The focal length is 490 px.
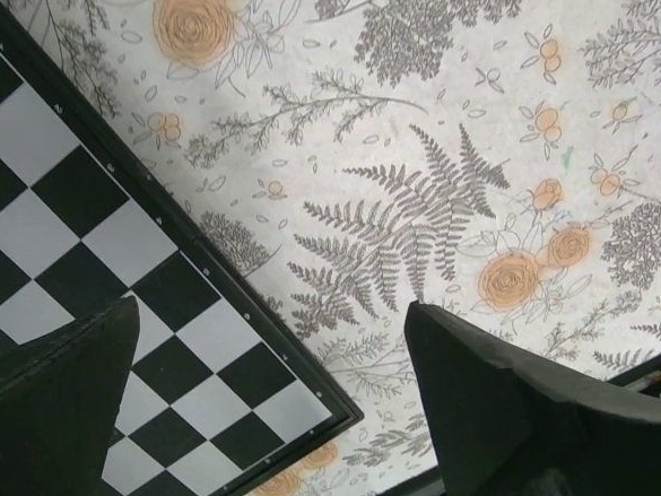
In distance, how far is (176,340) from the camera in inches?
10.60

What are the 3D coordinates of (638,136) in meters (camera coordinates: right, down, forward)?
(0.177, -0.064, 0.299)

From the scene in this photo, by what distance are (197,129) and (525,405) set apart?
0.702 ft

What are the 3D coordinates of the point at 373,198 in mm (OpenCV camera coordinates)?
(24, -28, 283)

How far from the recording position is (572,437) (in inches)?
3.02

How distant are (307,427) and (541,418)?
24.4 cm

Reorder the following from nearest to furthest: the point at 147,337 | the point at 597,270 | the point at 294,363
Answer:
the point at 147,337 < the point at 294,363 < the point at 597,270

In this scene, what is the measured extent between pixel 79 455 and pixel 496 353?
93 millimetres

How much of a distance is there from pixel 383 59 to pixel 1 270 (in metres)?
0.229

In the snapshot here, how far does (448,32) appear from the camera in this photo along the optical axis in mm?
259

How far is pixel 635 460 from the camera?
65mm

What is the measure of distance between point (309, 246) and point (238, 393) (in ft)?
0.323

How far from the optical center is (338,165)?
273 mm

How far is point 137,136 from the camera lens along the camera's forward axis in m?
0.247

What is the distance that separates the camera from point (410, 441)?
0.351 m

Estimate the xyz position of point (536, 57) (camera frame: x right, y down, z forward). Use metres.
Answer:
(0.109, -0.102, 0.272)

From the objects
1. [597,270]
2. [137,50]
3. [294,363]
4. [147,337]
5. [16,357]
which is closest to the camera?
[16,357]

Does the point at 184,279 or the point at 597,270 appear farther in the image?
the point at 597,270

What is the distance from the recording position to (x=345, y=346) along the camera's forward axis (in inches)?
12.37

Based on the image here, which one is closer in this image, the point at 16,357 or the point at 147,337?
the point at 16,357

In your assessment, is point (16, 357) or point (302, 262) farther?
point (302, 262)

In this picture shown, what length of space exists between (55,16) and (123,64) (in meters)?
0.037

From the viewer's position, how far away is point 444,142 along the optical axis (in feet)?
0.917
